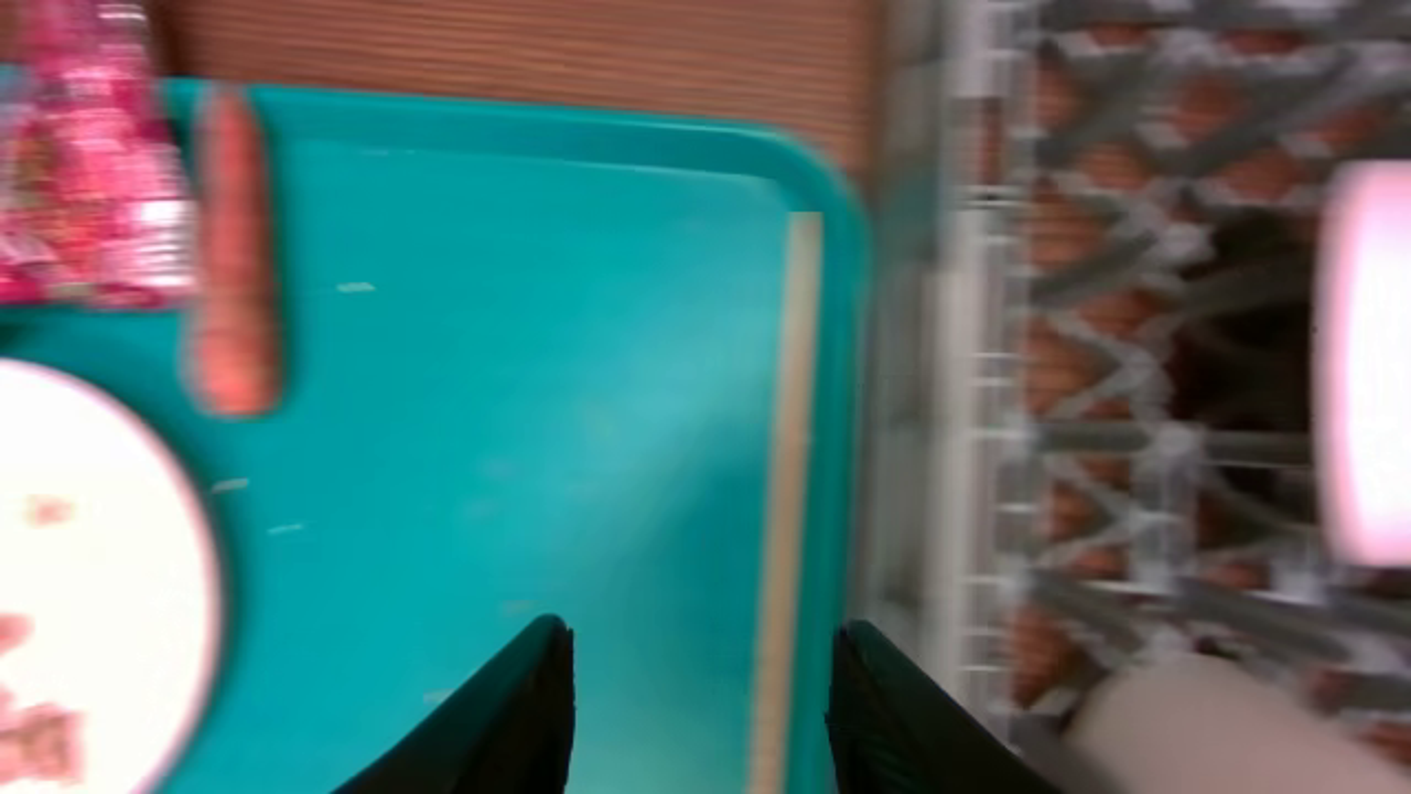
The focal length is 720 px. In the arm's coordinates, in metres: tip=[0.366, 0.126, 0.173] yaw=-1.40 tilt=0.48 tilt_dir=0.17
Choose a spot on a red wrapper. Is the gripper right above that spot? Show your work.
Red wrapper: pixel (95, 201)
Going straight down, the gripper lands at: (700, 507)
Offset right in the image ≈ -0.230 m
Offset up in the image ≈ 0.114 m
Image right, in the arm's axes = (cos(yaw), sin(yaw)) = (cos(-1.40), sin(-1.40)) = (0.170, -0.985)
Image up, in the arm's axes = (-sin(yaw), cos(yaw)) = (0.985, 0.170)
Move = offset right × image right + offset up × image up = -0.230 × (0.170, -0.985) + 0.114 × (0.985, 0.170) = (0.073, 0.246) m
Goal = tip + move = (0.366, 0.126) + (0.073, 0.246) = (0.439, 0.372) m
Length of the move = √(0.073² + 0.246²) = 0.257 m
Lined up (within 0.02 m)? 0.257 ≥ 0.02, so no
